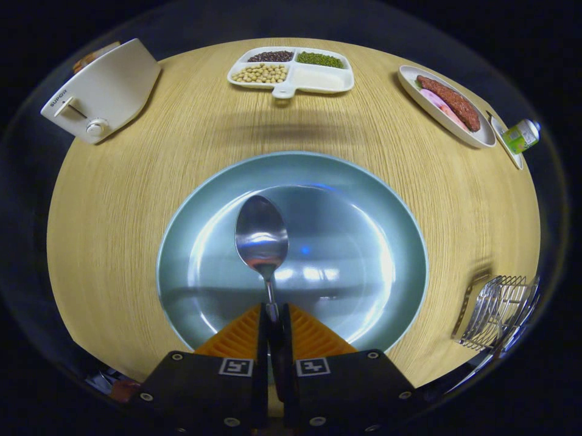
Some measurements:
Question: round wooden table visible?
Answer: yes

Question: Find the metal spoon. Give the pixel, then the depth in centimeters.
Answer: (261, 238), 14 centimeters

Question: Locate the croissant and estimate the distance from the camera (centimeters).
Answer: I don't see any croissant in this image.

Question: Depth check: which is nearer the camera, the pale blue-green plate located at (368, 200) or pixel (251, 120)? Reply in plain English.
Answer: It looks like the pale blue-green plate located at (368, 200) is nearer.

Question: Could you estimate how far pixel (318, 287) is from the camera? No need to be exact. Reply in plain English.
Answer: 15 centimeters.

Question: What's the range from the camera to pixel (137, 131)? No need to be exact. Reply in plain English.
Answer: 19 centimeters, roughly.

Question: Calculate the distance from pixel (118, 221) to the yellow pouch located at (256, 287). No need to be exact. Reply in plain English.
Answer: I don't see any yellow pouch in this image.

